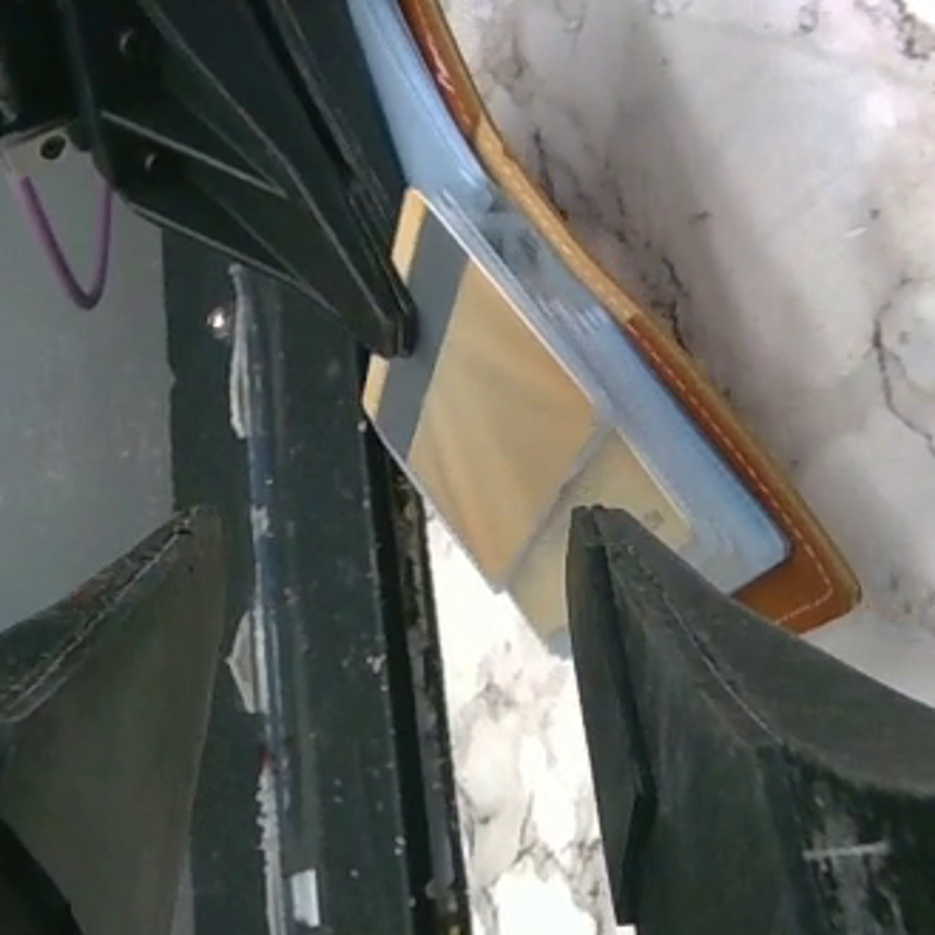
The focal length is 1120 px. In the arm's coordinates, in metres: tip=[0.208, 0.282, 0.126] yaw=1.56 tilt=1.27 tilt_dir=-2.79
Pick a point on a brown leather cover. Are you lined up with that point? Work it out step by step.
Brown leather cover: at (811, 592)
Spot straight below the gripper: (846, 568)
Error right in the picture: about 0.019 m (measured in the arm's xy plane; from this camera angle, the point appears left of the landing spot)
Error up in the picture: about -0.007 m
Picture right, in the arm's axes = (cos(yaw), sin(yaw)) = (cos(1.56), sin(1.56)) = (0.011, 1.000)
Picture up, in the arm's axes = (-sin(yaw), cos(yaw)) = (-1.000, 0.011)
Move = error right * picture right + error up * picture up = 0.019 * (0.011, 1.000) + (-0.007) * (-1.000, 0.011) = (0.007, 0.019) m
Target = tip + move = (0.208, 0.282) + (0.007, 0.019) = (0.215, 0.301) m
Distance to move = sqrt(0.007^2 + 0.019^2) = 0.02025 m
Lined up (within 0.02 m)? 0.02025 >= 0.02, so no
